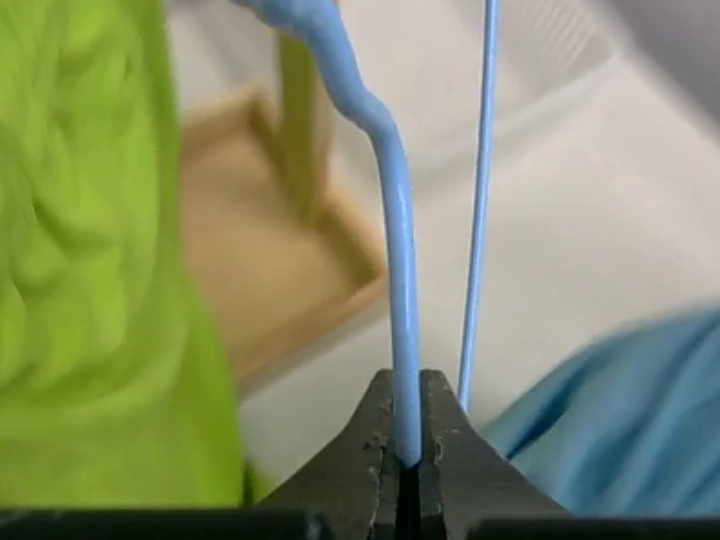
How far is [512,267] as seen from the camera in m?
0.655

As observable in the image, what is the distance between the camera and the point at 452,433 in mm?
103

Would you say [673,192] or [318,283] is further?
[673,192]

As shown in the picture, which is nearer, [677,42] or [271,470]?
[271,470]

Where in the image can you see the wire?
(396, 223)

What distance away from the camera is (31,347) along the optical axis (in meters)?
0.206

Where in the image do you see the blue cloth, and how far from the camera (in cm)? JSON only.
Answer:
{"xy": [704, 405], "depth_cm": 20.8}

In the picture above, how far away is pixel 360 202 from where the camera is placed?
668 mm

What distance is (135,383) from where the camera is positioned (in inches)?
10.35

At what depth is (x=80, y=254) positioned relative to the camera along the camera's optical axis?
24.7cm

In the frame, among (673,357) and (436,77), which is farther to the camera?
(436,77)

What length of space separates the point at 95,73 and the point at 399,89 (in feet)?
1.497

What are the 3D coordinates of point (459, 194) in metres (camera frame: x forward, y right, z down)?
(0.687, 0.098, -0.073)

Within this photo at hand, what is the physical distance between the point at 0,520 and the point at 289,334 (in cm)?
52.2

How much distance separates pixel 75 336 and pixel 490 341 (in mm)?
439

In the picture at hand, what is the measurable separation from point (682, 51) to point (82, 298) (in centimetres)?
76.4

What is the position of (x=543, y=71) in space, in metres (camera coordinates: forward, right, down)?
(0.737, 0.193, -0.208)

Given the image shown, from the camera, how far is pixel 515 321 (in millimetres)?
631

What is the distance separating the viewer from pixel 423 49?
766 millimetres
